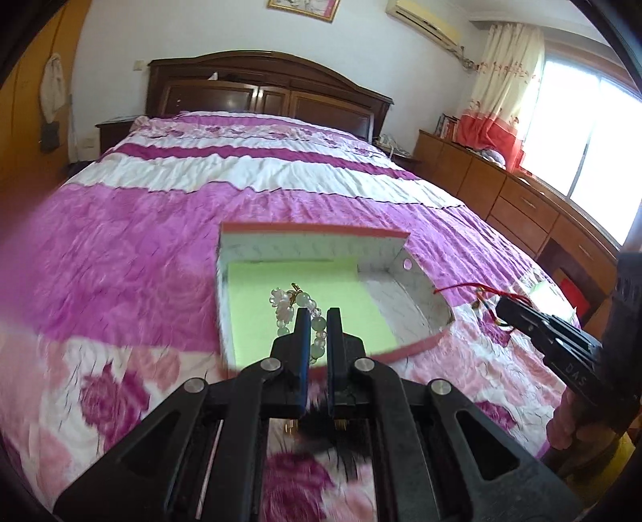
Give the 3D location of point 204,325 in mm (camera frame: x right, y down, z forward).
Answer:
(-122, 76, 243)

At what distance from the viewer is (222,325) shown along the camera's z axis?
21.2 centimetres

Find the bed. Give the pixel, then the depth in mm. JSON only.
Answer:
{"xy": [120, 249], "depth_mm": 267}

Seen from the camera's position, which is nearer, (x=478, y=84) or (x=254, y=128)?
(x=254, y=128)

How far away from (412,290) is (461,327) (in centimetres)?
10.6

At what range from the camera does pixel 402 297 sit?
361 mm

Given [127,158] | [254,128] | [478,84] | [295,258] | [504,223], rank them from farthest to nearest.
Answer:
[478,84] > [504,223] > [254,128] > [127,158] > [295,258]

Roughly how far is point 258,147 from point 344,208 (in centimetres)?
57.7

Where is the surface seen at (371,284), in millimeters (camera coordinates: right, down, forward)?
(84, 44, 370)

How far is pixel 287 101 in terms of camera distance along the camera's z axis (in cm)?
160.6

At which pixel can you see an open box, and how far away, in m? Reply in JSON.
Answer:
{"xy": [256, 249], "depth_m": 0.303}

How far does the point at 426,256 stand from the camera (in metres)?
0.476

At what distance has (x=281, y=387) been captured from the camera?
0.071 meters

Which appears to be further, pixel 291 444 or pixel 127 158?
pixel 127 158

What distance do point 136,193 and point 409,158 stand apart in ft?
6.888

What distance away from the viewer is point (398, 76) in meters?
1.743

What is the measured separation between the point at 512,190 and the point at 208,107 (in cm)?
226.7

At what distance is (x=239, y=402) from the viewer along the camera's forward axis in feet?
0.192

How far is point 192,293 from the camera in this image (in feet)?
0.885
